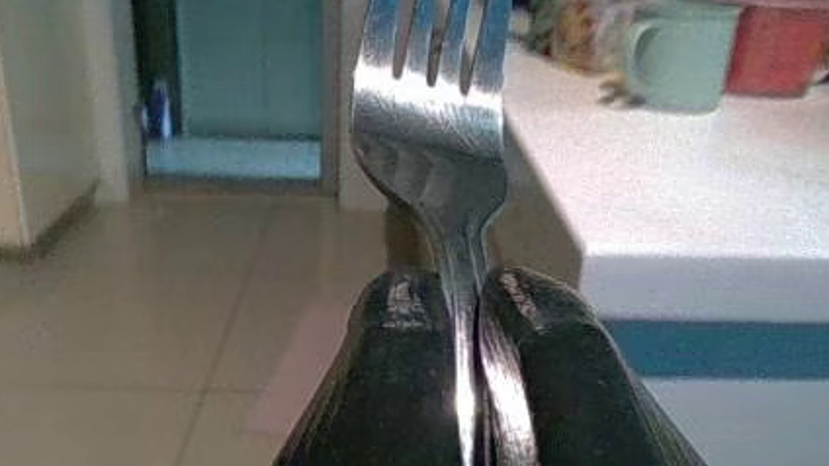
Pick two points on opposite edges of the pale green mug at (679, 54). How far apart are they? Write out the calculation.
Physical span: about 8.0 cm
Edges: (626, 47), (729, 62)
Apparent span = sqrt((729 - 626)^2 + (62 - 47)^2) = 104 px
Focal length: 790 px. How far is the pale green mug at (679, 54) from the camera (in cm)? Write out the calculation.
Depth = focal length * physical span / apparent span = 790 * 8.0 / 104 = 60.8 cm
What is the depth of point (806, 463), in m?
0.407
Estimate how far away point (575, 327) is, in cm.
7.6
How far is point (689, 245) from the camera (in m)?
0.360
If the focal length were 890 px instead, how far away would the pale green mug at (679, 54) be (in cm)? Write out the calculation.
Depth = focal length * physical span / apparent span = 890 * 8.0 / 104 = 68.5 cm
